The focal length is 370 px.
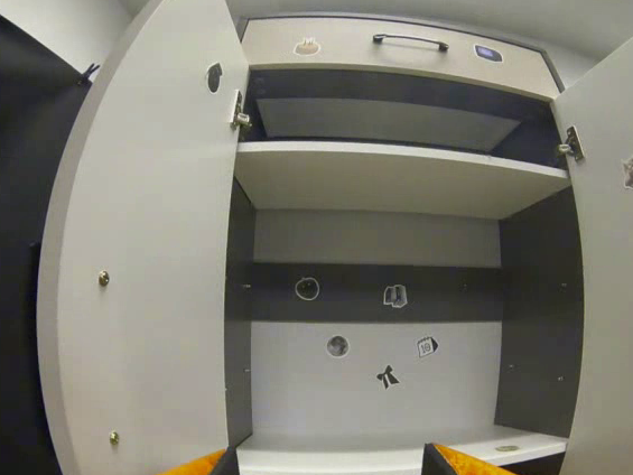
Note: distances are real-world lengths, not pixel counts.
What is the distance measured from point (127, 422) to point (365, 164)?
39.3cm

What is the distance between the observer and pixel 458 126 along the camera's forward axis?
1.888 feet

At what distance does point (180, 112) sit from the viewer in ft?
0.79

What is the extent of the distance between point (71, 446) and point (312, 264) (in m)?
0.55

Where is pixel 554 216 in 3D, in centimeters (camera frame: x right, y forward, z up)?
(35.4, 45.7, 5.1)

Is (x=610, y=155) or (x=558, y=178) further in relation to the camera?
(x=558, y=178)

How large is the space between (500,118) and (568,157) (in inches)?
6.50

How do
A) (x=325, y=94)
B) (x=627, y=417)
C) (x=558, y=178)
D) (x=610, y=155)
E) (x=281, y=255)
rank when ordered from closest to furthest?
(x=627, y=417)
(x=610, y=155)
(x=558, y=178)
(x=325, y=94)
(x=281, y=255)

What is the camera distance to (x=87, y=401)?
11.8 centimetres

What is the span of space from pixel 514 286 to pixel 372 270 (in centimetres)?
26.6

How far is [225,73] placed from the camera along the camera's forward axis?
13.40 inches

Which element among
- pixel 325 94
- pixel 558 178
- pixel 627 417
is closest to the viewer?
pixel 627 417

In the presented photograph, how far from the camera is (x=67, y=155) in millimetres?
130

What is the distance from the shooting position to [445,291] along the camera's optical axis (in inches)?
24.53

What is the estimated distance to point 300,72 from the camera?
0.45 meters

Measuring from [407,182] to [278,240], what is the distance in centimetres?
27.1

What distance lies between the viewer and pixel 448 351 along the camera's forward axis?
1.951 feet

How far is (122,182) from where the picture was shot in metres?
0.17

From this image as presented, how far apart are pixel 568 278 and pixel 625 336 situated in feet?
0.50

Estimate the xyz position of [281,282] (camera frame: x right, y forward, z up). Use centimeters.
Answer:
(-6.2, 63.2, -9.1)

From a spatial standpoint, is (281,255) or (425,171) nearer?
(425,171)

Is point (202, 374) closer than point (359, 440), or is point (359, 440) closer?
point (202, 374)

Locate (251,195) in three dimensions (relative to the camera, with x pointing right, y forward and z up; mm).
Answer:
(-105, 574, 80)
